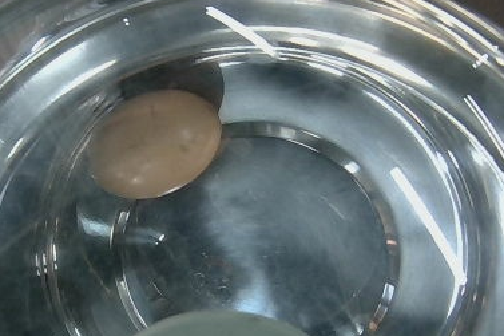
Prompt: Jaw opening for the egg in centimeters? Round it.
Response: Roughly 6 centimetres.

Prompt: I'd like the distance from the camera to the lid. [centimeters] Round it.
Response: Roughly 27 centimetres.

Prompt: Judging from the image, how far is the egg @ (158, 139) from the lid @ (365, 176) in centimeters? Round it.
Response: Roughly 9 centimetres.

Prompt: Please tell me the depth of the egg as seen from the camera. [centimeters] Round it.
Response: Roughly 25 centimetres.

